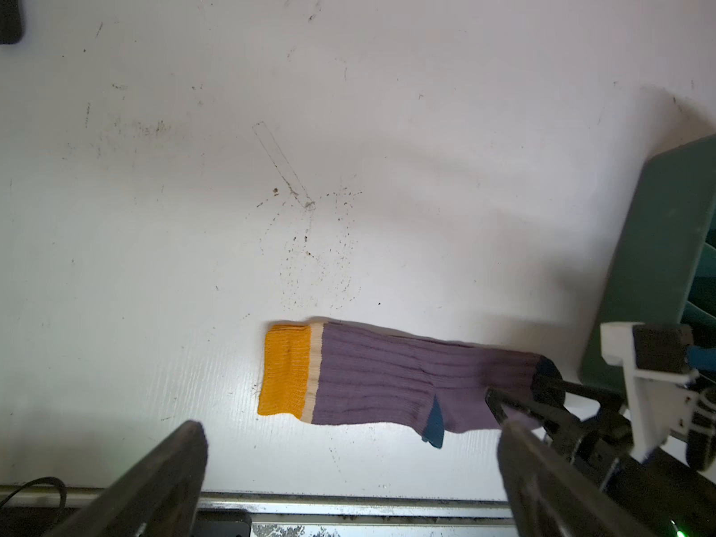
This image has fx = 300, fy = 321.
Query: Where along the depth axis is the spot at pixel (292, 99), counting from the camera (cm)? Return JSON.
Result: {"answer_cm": 28.4}
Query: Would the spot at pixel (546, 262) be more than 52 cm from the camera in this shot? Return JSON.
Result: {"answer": false}
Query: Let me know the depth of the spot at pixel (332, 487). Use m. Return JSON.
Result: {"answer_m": 0.296}
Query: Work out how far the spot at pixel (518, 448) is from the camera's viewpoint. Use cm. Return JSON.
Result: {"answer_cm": 8.4}
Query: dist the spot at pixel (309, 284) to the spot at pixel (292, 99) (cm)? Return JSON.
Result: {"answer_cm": 16.6}
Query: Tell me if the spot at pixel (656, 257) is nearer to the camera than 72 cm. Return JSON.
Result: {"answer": true}
